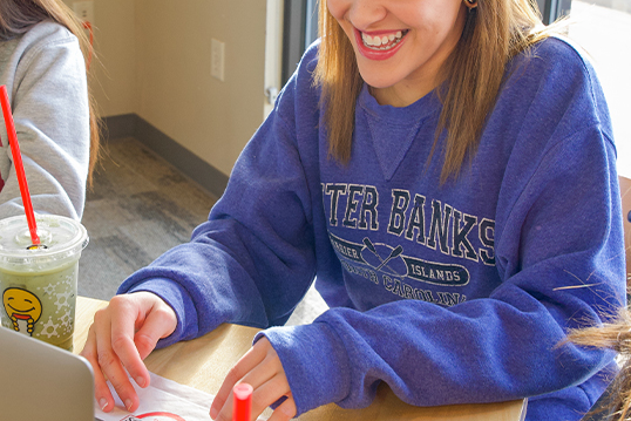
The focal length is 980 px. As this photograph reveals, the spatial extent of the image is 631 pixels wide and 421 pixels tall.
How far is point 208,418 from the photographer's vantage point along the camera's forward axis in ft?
3.01

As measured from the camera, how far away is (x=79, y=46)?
1520 mm

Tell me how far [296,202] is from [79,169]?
322mm

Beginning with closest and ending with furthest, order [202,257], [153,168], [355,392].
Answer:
[355,392]
[202,257]
[153,168]

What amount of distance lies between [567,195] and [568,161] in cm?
4

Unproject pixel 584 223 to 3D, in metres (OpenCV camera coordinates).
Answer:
(0.28, 0.01, 1.05)

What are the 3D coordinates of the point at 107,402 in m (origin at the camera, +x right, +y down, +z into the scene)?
(-0.20, 0.18, 0.93)

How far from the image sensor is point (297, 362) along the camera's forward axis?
0.90 metres

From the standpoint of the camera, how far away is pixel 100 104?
11.8 feet

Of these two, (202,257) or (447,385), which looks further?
(202,257)

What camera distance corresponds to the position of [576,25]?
130cm

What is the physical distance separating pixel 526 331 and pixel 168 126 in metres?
2.63

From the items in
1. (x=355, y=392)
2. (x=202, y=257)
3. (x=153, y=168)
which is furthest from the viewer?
(x=153, y=168)

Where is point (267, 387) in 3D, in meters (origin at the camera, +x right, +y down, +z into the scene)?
(-0.04, 0.16, 0.89)

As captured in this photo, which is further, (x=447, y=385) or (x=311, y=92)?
(x=311, y=92)

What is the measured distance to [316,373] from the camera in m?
0.90

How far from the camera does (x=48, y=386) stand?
1.90 feet

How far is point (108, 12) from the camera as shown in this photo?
3489mm

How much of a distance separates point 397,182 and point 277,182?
6.1 inches

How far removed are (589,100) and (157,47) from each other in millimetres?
2540

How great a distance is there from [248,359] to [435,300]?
0.39 meters

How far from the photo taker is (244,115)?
304 cm

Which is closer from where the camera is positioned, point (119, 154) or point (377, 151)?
point (377, 151)
